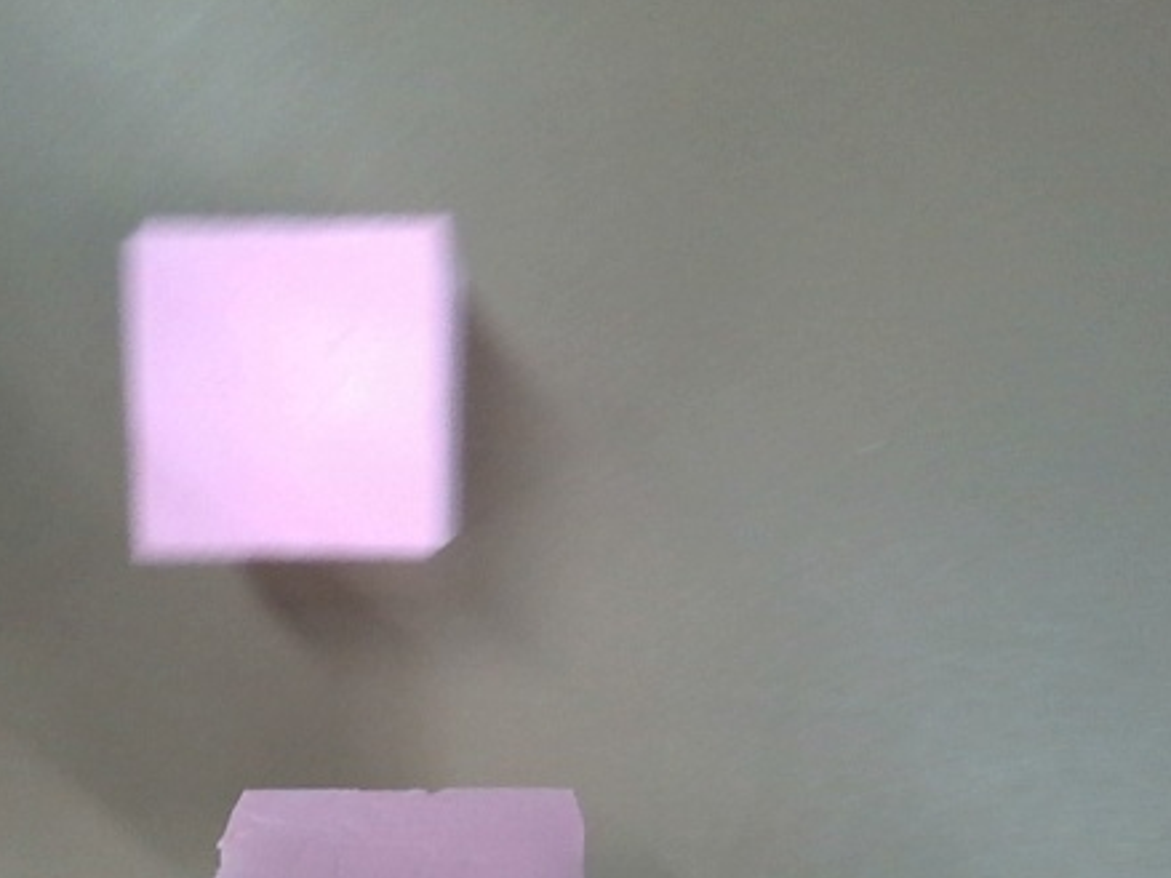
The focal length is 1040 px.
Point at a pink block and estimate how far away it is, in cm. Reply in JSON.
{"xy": [292, 345], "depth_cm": 19.4}
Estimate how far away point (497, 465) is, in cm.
25.4
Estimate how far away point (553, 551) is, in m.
0.256
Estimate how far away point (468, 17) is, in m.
0.245
